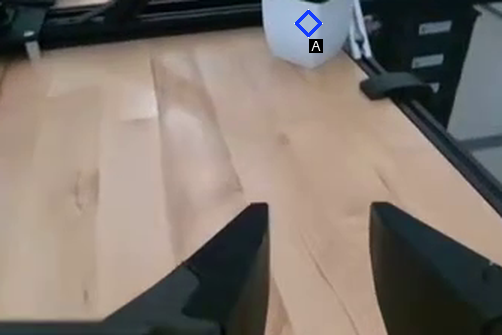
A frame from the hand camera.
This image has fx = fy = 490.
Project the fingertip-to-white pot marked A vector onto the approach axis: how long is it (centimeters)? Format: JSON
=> {"result_cm": 35.0}
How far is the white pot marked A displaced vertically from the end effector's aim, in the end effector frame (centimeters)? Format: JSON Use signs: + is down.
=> {"down_cm": -0.7}
